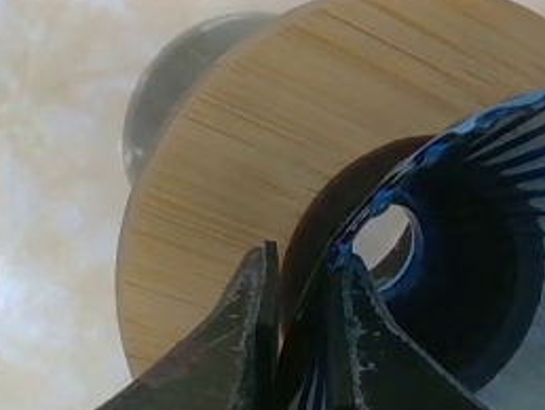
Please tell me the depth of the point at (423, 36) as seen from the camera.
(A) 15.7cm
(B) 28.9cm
(A) 15.7cm
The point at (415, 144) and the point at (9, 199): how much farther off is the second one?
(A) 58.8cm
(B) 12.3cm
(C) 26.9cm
(B) 12.3cm
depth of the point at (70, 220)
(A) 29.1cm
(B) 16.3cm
(A) 29.1cm
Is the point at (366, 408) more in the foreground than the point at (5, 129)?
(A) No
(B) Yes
(B) Yes
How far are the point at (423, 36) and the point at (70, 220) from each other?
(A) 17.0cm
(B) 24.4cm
(A) 17.0cm
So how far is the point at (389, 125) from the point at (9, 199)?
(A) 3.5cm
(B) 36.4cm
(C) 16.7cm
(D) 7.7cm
(C) 16.7cm
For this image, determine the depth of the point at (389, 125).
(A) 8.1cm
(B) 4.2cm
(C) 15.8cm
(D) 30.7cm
(C) 15.8cm
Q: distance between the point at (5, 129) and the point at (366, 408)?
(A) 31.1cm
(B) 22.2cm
(B) 22.2cm
